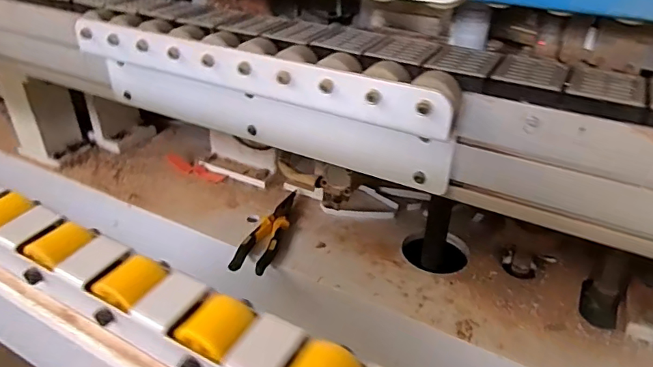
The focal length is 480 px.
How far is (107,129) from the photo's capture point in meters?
0.939

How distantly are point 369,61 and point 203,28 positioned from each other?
8.47 inches

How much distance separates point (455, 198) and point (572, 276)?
273mm

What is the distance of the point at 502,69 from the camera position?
44.8cm

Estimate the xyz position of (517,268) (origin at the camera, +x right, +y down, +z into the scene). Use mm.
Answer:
(268, 119, 675)

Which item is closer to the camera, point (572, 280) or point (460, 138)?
point (460, 138)

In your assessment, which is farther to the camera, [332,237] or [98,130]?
[98,130]

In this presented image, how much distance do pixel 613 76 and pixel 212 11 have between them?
457 millimetres

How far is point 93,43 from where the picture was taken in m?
0.612

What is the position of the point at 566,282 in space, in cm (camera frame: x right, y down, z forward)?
(32.6, 13.4, 65.3)

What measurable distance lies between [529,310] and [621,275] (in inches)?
5.51

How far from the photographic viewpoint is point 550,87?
0.418 metres

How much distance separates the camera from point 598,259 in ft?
2.141

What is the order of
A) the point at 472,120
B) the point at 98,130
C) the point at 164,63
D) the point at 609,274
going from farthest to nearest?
the point at 98,130
the point at 609,274
the point at 164,63
the point at 472,120

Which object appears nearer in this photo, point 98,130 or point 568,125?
point 568,125

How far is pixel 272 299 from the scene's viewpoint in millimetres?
633

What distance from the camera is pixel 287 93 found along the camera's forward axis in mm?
496

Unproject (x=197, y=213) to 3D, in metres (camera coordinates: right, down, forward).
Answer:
(-0.212, 0.050, 0.786)

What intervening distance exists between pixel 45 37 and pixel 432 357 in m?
0.696

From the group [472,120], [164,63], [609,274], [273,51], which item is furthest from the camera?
[609,274]

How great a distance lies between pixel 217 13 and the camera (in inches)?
23.90

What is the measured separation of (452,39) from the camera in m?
0.543

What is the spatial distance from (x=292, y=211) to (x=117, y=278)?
56.1 centimetres
